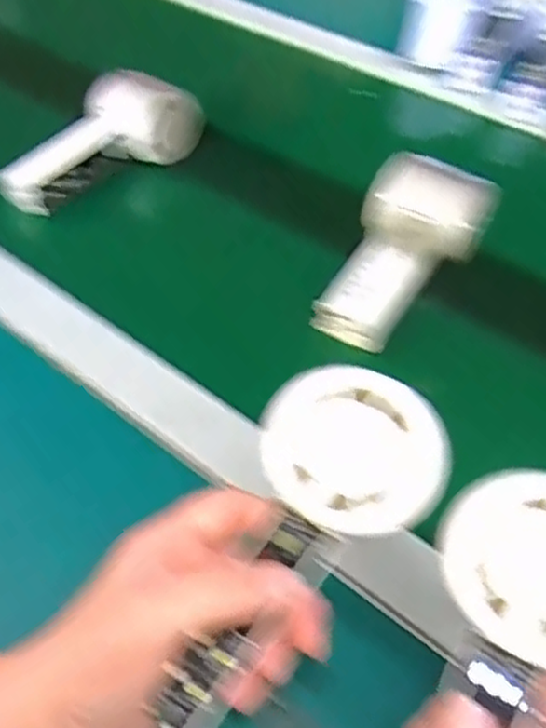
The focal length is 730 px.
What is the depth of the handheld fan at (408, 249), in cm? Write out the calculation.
Opposite edges: (446, 163), (354, 347)
True span ≈ 13.5 cm
Apparent span = √((446 − 354)² + (347 − 163)²) = 206 px
Distance from the camera = focal length × true span ÷ apparent span = 730 × 13.5 ÷ 206 = 47.8 cm
